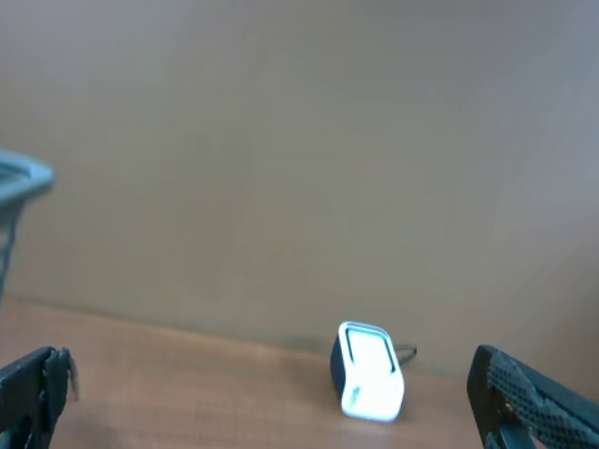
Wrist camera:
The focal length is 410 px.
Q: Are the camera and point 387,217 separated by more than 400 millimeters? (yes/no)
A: Yes
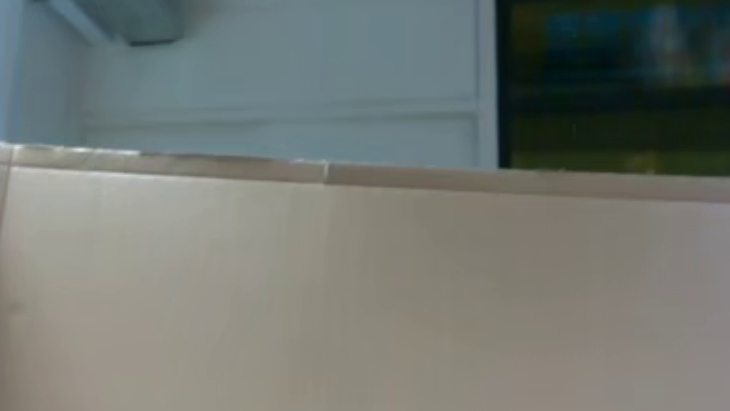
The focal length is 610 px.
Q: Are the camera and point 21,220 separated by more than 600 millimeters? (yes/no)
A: Yes
